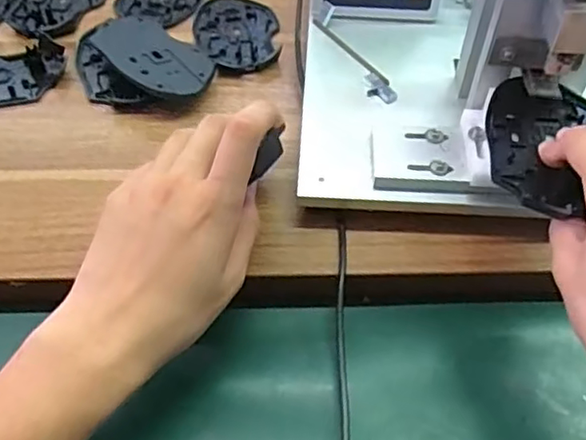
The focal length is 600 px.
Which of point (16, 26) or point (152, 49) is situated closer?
point (152, 49)

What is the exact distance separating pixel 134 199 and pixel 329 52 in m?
0.232

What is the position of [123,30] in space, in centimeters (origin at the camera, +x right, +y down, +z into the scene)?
(-13.8, -15.5, 49.5)

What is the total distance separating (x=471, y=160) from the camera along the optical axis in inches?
15.18

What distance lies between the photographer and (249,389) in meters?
0.357

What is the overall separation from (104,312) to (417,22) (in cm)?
35.5

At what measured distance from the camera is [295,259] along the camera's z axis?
0.379 meters

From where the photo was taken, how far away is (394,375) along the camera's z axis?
0.361 m

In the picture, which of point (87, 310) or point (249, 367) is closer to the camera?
point (87, 310)

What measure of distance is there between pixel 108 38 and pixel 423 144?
264 mm

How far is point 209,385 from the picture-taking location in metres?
0.360

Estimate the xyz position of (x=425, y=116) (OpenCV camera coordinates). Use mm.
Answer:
(95, -74, 429)

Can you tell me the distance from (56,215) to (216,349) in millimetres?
140

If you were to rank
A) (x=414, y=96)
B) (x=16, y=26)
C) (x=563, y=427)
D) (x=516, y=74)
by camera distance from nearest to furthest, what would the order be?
(x=563, y=427) → (x=516, y=74) → (x=414, y=96) → (x=16, y=26)

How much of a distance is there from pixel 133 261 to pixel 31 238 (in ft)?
0.417

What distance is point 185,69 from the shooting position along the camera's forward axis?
0.473m

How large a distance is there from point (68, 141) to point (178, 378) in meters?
0.199

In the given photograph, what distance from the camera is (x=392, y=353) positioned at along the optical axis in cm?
37.0

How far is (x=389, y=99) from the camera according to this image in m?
0.441

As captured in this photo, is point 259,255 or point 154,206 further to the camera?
point 259,255

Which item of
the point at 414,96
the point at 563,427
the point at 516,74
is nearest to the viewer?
the point at 563,427

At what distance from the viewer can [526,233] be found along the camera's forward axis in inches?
14.93

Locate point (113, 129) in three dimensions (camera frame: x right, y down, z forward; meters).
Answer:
(-0.136, -0.069, 0.459)
